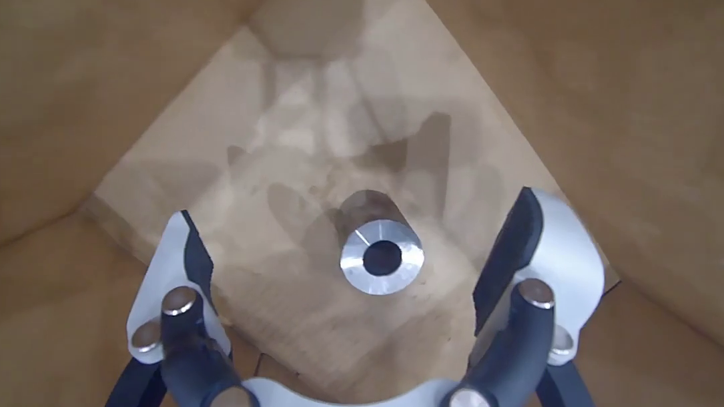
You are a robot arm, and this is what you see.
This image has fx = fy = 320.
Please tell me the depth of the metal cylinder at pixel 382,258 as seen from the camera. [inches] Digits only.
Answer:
6.2
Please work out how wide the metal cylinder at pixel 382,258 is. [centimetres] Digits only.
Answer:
3.7
